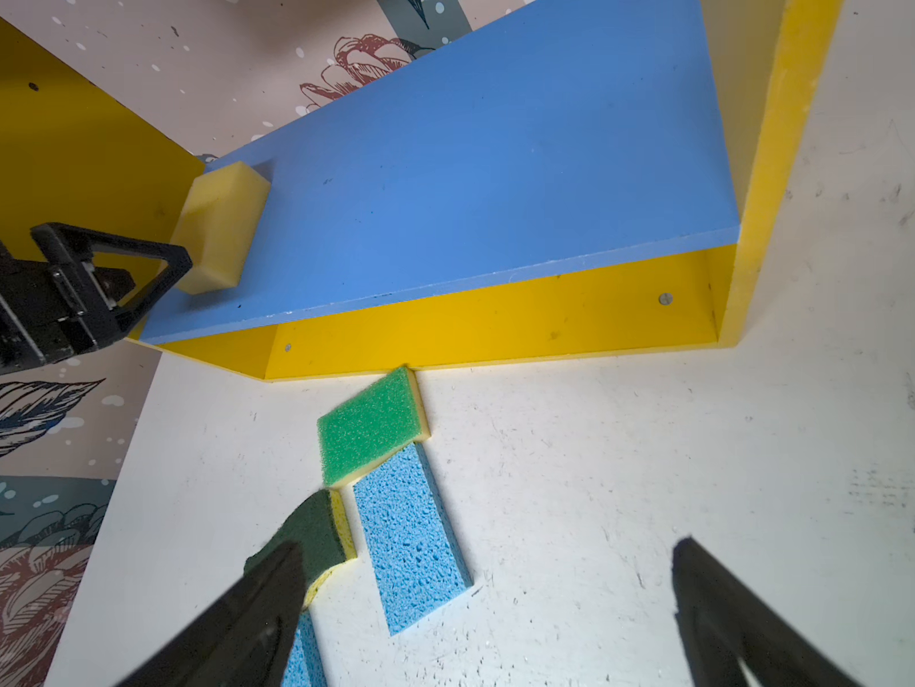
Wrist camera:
To approach the blue sponge near (423,578) from its side facing toward the gripper, should you come in from the right or left, in the camera's view?
right
Using column numbers that increase to the right, is the column of the green sponge near (366,430) the bigger number compared with the shelved yellow sponge near (225,204)?
yes
In a mirror-image copy of this photo, is the green sponge near (366,430) to the right or left of the shelved yellow sponge near (225,204)?
left
